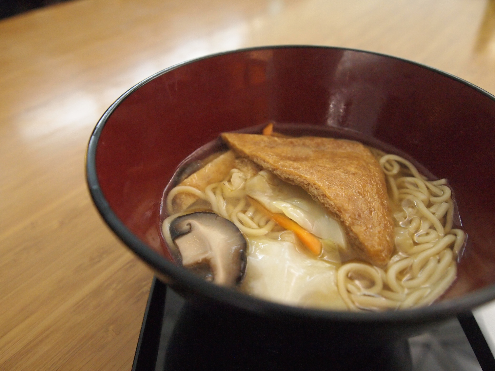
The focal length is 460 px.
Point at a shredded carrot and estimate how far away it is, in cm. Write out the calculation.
Position in the image: (292, 227)
Edge pixels: (249, 198), (321, 249)
Size in pixels = √((321 − 249)² + (249 − 198)²) = 88 px
True size ≈ 3.9 cm
Distance = focal length × true size / size in pixels = 460 × 3.9 / 88 = 20.4 cm
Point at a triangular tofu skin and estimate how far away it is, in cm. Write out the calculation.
Position in the image: (331, 183)
Edge pixels: (225, 133), (392, 228)
Size in pixels = √((392 − 225)² + (228 − 133)²) = 192 px
True size ≈ 9.0 cm
Distance = focal length × true size / size in pixels = 460 × 9.0 / 192 = 21.6 cm
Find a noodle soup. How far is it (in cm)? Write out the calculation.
Position in the image: (310, 237)
Edge pixels: (164, 217), (459, 256)
Size in pixels = √((459 − 164)² + (256 − 217)²) = 298 px
True size ≈ 13.0 cm
Distance = focal length × true size / size in pixels = 460 × 13.0 / 298 = 20.1 cm
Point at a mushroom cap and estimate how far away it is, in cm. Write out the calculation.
Position in the image: (210, 247)
Edge pixels: (177, 217), (243, 276)
Size in pixels = √((243 − 177)² + (276 − 217)²) = 89 px
True size ≈ 3.6 cm
Distance = focal length × true size / size in pixels = 460 × 3.6 / 89 = 18.6 cm
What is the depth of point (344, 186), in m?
0.205
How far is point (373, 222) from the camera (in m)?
0.198
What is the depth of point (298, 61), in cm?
24.4
